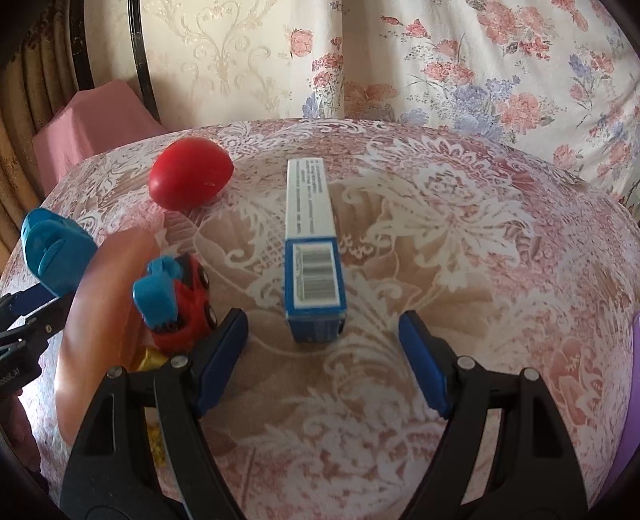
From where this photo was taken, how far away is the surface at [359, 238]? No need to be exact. 16 cm
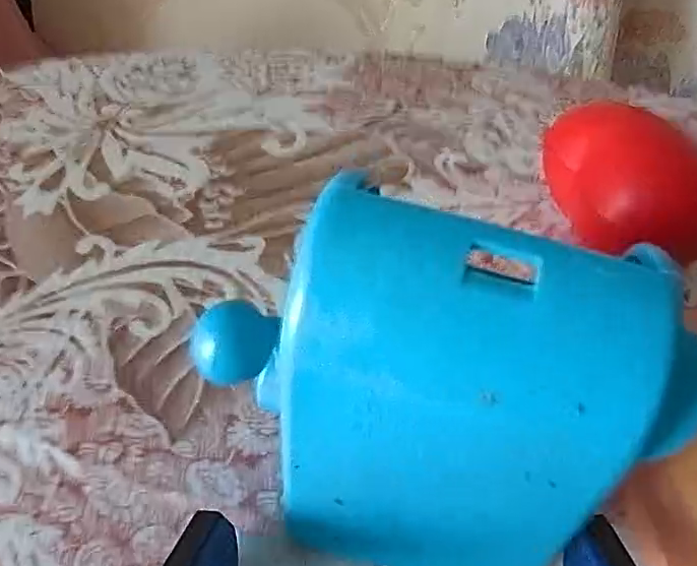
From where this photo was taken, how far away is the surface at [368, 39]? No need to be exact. 63 cm
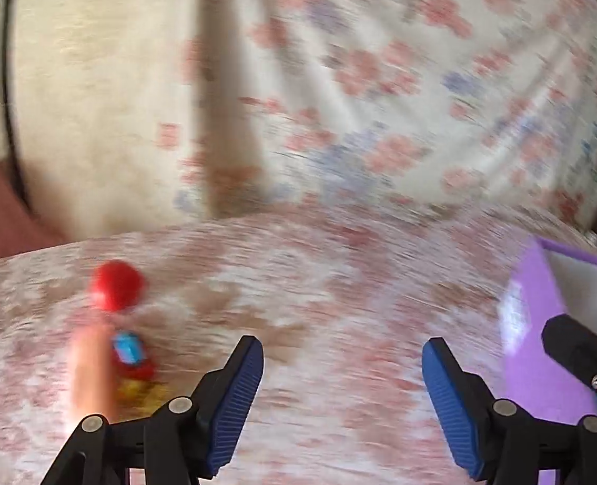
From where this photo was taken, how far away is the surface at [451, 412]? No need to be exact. 7 cm
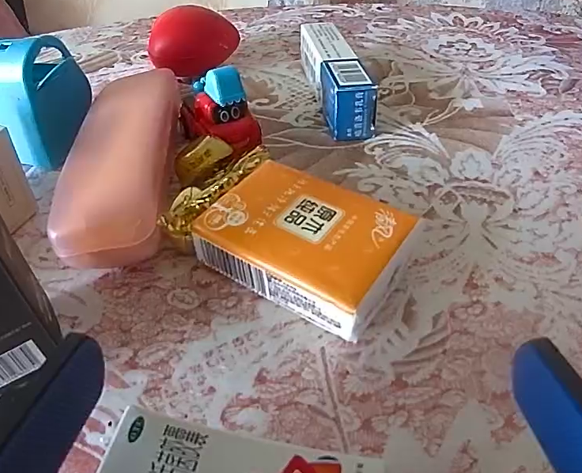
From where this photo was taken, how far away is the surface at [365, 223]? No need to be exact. 18 cm
